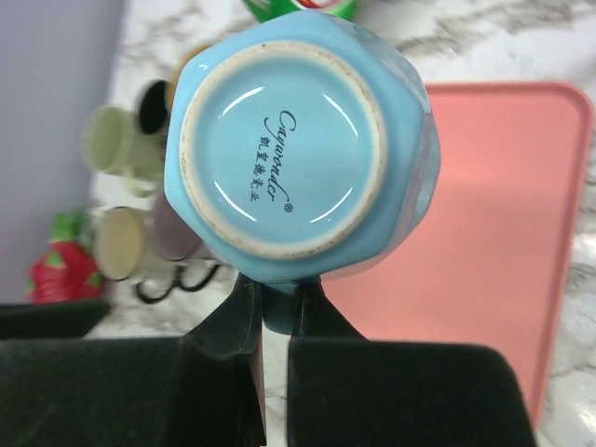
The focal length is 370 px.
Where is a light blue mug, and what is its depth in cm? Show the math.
Location: (303, 158)
Edges: (165, 174), (432, 117)
Apparent size = √((432 - 165)² + (174 - 117)²) = 273 px
Real size ≈ 6.4 cm
Distance = focal length × real size / apparent size = 370 × 6.4 / 273 = 8.7 cm
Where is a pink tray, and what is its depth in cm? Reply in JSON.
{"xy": [479, 275], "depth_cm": 32.5}
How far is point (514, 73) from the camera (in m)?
0.327
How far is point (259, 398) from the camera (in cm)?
6.2
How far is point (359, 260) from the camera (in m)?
0.091
